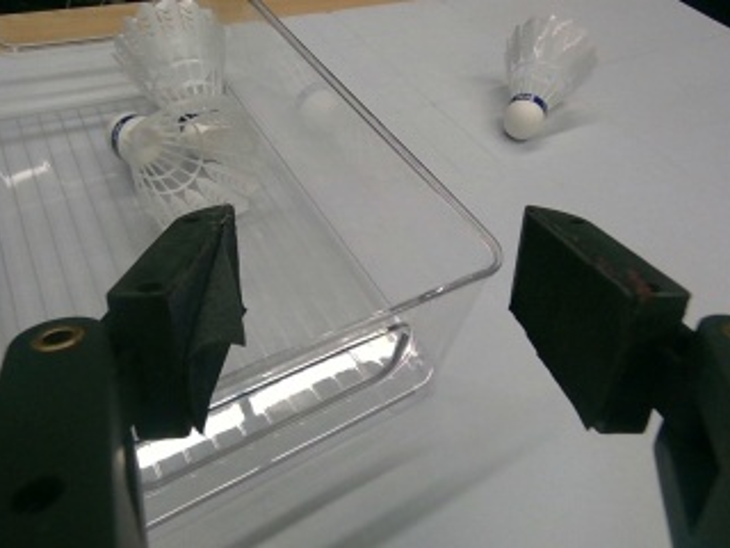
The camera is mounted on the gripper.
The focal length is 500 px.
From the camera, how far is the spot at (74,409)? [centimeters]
6.0 centimeters.
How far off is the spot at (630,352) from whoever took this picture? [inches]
3.2 inches.
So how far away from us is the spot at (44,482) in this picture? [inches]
2.0 inches.
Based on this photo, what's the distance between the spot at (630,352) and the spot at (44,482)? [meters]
0.084 meters.
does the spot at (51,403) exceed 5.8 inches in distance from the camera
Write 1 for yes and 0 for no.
0
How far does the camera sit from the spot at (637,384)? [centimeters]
8.5 centimeters.
